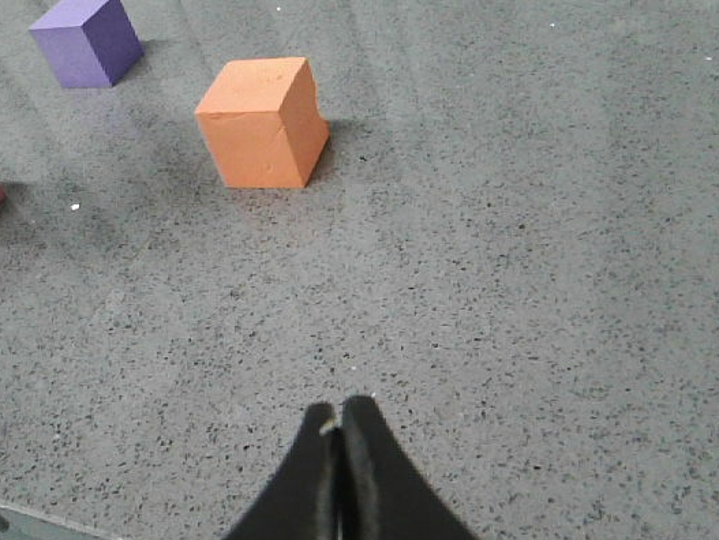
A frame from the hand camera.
Along the camera's viewing axis, the point at column 311, row 456 is 0.092 meters out.
Compared with the point at column 426, row 319, the point at column 302, row 25 is farther from the lens by 0.264 meters.
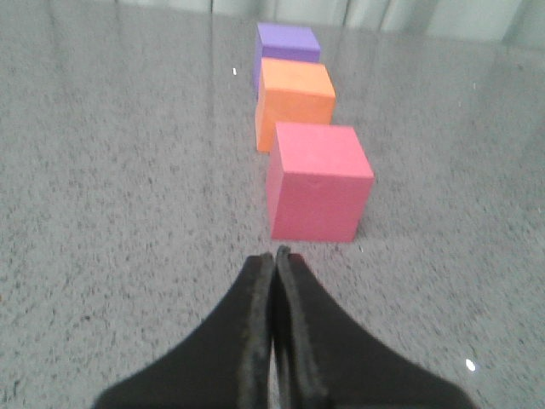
Along the camera's viewing axis, the point at column 104, row 144 is 0.357 meters out.
Compared with the point at column 152, row 139, the point at column 65, row 53 is farther from the lens by 0.112 meters.
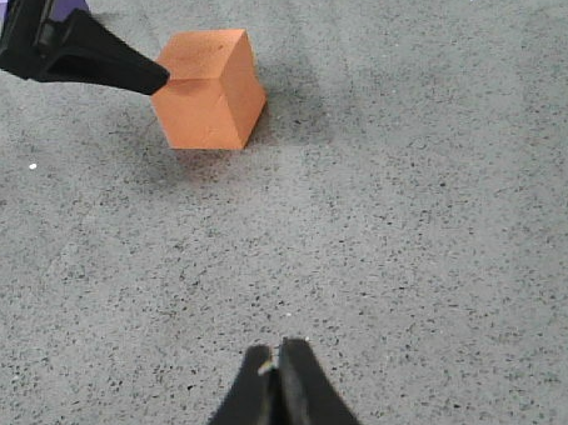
Along the camera's viewing axis, the point at column 109, row 243 is 0.406 meters out.
Compared with the point at column 398, row 266, the point at column 267, row 180 is farther from the lens by 0.074 meters.
